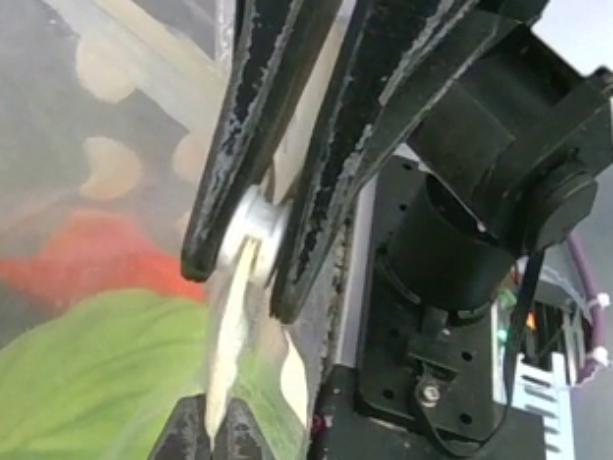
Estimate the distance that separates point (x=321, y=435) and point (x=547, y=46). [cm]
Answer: 19.6 cm.
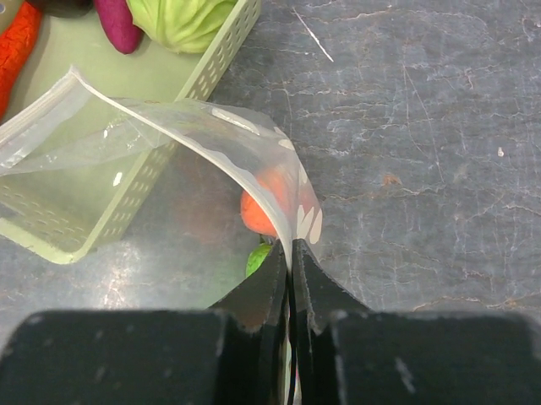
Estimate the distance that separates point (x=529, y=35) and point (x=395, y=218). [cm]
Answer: 24.9 cm.
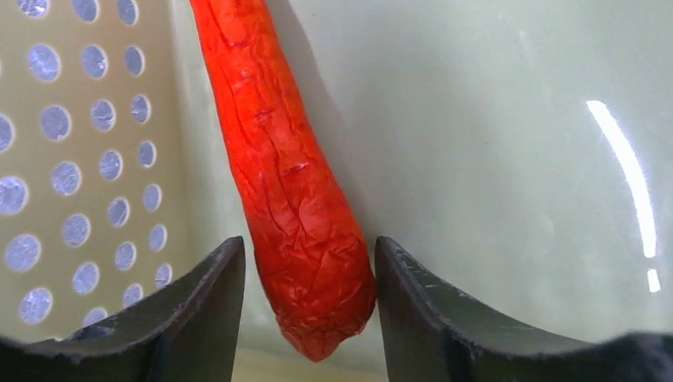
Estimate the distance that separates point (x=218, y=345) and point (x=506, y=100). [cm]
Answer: 10.2 cm.
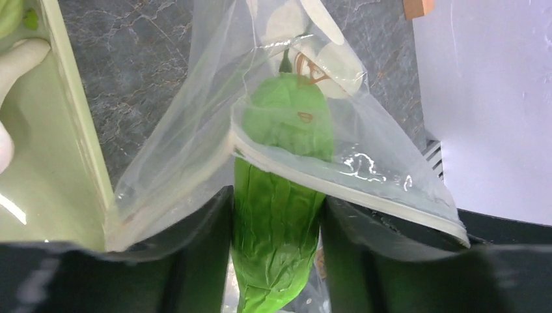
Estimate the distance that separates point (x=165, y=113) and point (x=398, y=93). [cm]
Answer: 35.9 cm.
